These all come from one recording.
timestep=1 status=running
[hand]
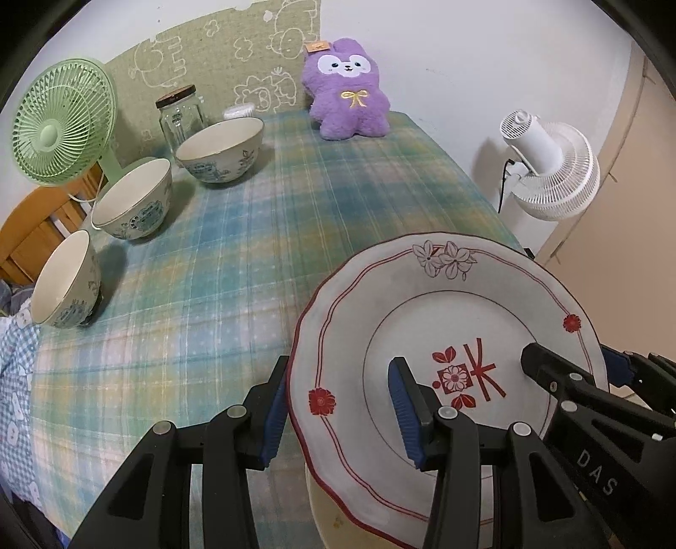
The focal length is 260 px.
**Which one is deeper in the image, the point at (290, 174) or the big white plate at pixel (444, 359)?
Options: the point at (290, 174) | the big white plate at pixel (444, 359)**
the point at (290, 174)

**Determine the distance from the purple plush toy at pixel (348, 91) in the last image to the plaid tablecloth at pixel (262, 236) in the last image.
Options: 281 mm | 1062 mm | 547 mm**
281 mm

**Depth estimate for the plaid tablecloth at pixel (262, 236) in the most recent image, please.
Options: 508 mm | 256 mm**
256 mm

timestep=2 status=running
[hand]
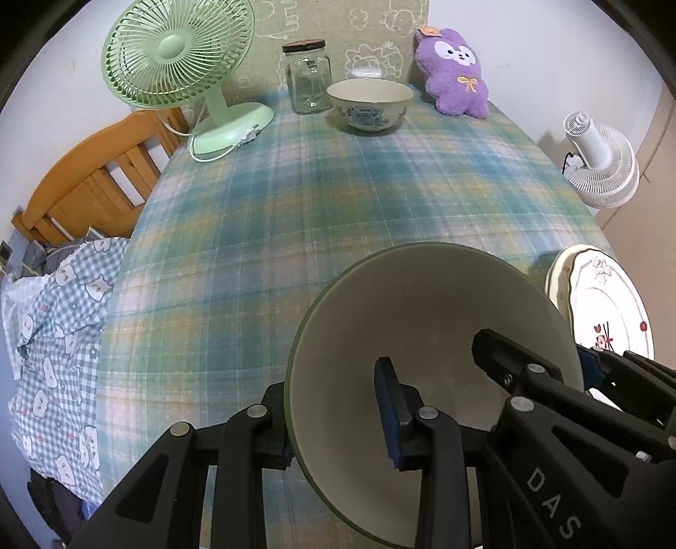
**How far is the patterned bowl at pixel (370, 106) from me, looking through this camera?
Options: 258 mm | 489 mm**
258 mm

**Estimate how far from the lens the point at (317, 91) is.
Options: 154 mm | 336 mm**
336 mm

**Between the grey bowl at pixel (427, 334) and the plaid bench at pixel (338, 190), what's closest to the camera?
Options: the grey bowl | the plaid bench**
the grey bowl

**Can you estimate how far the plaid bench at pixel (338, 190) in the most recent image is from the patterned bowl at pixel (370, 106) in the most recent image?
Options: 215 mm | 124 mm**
124 mm

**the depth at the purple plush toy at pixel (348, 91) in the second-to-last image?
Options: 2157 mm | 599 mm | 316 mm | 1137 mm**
316 mm

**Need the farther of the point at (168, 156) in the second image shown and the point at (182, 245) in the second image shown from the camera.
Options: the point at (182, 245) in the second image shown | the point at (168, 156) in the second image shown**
the point at (168, 156) in the second image shown

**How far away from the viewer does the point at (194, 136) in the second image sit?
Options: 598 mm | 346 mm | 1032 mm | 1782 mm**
346 mm

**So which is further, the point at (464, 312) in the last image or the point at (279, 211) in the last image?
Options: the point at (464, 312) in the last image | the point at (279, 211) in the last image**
the point at (279, 211) in the last image

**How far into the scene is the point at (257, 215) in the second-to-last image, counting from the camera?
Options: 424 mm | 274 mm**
274 mm

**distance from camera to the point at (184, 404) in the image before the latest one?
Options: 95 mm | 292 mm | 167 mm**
167 mm

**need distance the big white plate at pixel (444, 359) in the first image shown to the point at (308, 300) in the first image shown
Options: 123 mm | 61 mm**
123 mm

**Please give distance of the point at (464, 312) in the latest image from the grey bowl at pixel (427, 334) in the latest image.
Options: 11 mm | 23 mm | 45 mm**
23 mm

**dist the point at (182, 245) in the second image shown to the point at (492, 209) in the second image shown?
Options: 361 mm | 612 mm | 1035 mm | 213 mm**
361 mm

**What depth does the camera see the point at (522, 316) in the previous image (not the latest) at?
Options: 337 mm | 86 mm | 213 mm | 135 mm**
135 mm

